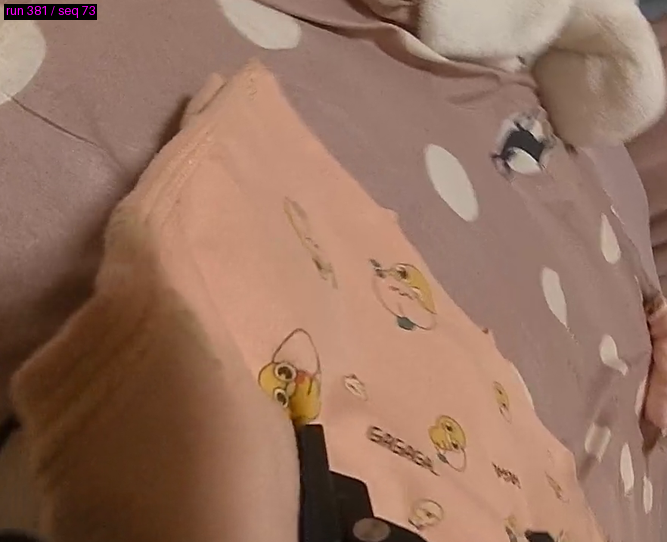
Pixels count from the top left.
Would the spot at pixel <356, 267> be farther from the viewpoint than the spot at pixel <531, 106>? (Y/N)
N

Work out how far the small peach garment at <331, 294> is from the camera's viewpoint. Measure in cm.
18 cm

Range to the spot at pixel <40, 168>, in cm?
13 cm

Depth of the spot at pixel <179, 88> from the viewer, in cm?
19 cm

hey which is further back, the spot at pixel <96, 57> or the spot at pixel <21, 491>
the spot at pixel <96, 57>

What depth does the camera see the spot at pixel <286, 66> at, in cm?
26 cm

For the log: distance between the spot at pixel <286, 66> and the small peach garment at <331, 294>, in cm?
15 cm

